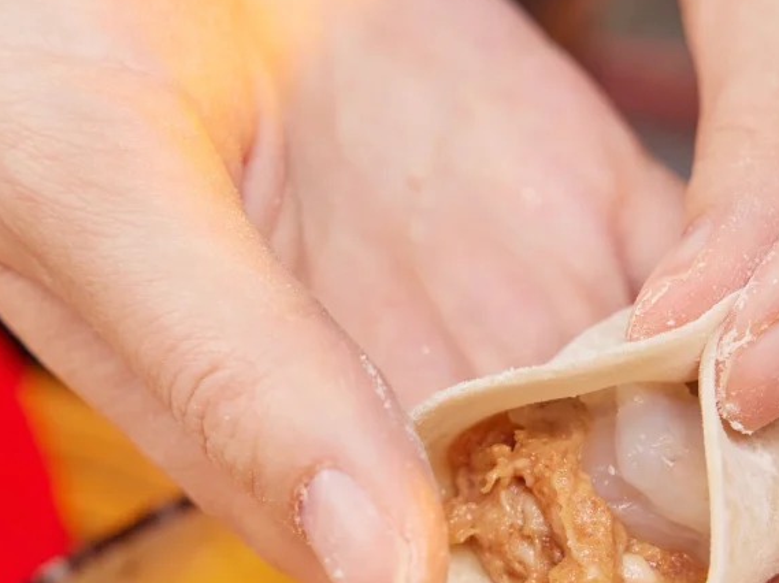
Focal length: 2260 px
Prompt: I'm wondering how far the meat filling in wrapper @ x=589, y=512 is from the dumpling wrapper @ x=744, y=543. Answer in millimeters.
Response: 18 millimeters

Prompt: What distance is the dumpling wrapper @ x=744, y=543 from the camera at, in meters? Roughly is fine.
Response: 0.23 meters

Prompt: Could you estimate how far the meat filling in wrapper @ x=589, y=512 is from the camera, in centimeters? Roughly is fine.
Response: 24 centimeters

